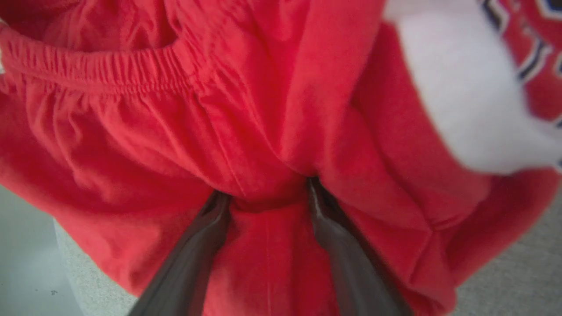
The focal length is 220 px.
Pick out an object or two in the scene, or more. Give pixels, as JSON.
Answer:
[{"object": "gathered waistband", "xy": [101, 70]}]

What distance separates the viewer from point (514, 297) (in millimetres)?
84
